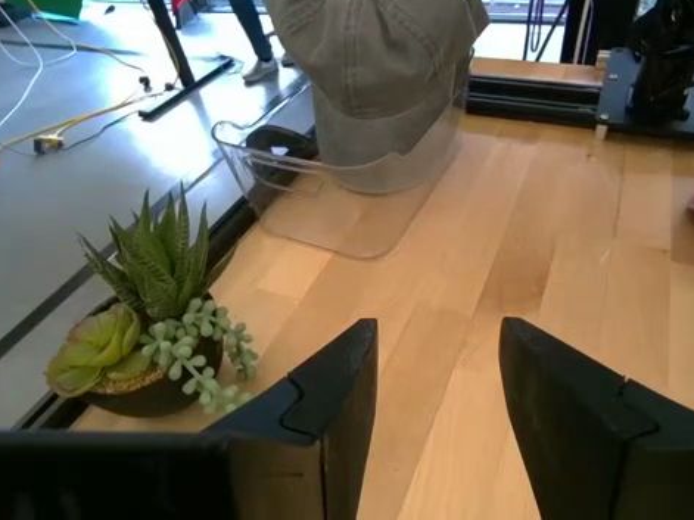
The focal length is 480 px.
the plant at (95,355) longest visible dimension - 6.2 centimetres
the plant at (95,355) depth (from camera) - 28.8 centimetres
the grey hat camera distance - 43.3 centimetres
